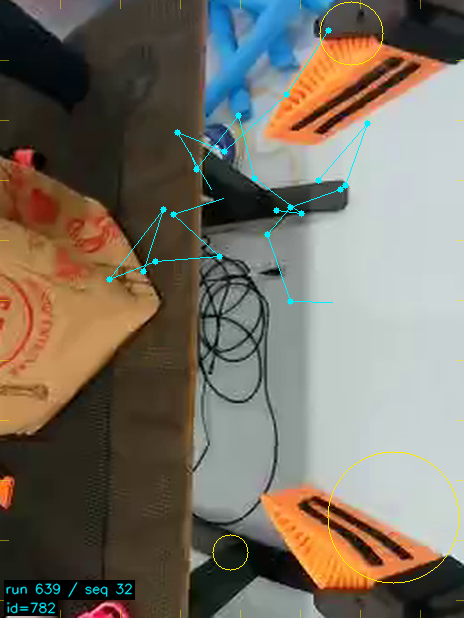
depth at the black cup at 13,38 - 50.0 centimeters
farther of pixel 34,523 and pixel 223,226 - pixel 223,226
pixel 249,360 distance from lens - 115.8 centimeters
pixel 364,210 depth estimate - 105.6 centimeters
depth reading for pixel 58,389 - 51.3 centimeters
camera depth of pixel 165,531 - 45.7 centimeters
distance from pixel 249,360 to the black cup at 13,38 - 86.9 centimeters
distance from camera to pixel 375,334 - 100.9 centimeters
